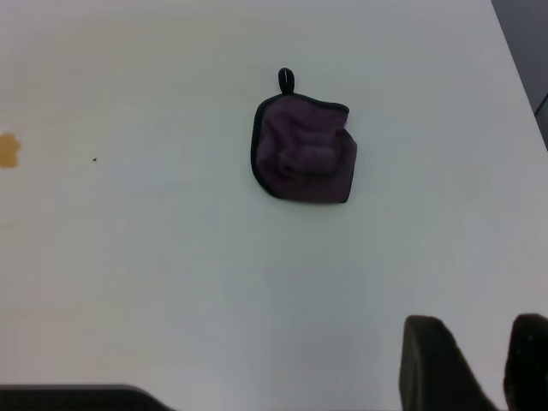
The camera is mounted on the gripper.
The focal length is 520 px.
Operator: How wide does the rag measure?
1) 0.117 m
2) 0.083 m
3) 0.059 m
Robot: 1
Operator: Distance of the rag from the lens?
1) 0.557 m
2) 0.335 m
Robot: 1
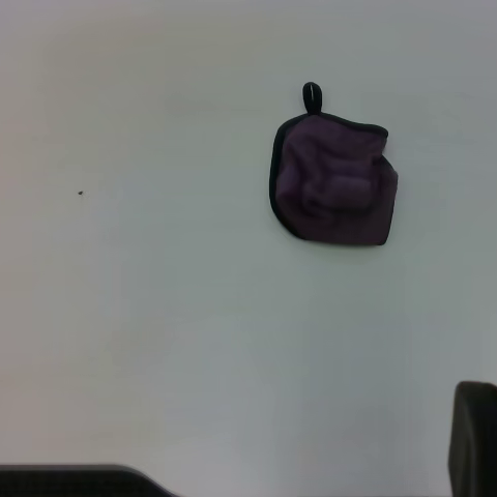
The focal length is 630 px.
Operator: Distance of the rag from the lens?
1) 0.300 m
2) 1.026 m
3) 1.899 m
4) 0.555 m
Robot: 4
